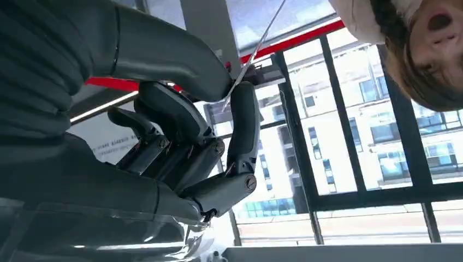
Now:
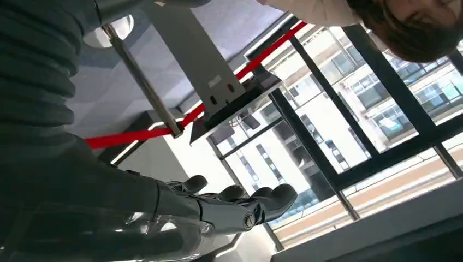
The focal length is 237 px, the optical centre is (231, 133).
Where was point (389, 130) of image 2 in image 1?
[387, 171]
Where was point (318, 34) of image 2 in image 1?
[353, 51]
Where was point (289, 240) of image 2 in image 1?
[249, 239]
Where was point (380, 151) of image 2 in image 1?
[369, 188]
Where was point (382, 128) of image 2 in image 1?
[381, 167]
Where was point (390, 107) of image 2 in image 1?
[397, 149]
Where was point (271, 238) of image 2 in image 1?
[233, 231]
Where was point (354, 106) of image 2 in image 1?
[363, 136]
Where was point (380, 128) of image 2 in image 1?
[380, 166]
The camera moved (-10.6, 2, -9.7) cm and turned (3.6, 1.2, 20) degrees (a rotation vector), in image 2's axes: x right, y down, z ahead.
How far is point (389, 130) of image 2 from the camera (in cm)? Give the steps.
In image 1: (387, 171)
Lens distortion: small
Corrected for the turn = (387, 171) rotated by (-3.6, -1.2, -20) degrees = (387, 131)
Disparity in x = 387 - 389 = -2 px, too small to triangulate
Estimated depth ≈ 293.6 cm
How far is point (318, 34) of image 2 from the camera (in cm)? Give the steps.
In image 1: (353, 51)
Lens distortion: small
Corrected for the turn = (353, 51) rotated by (-3.6, -1.2, -20) degrees = (312, 33)
Disparity in x = 312 - 318 = -6 px, too small to triangulate
Estimated depth ≈ 321.1 cm
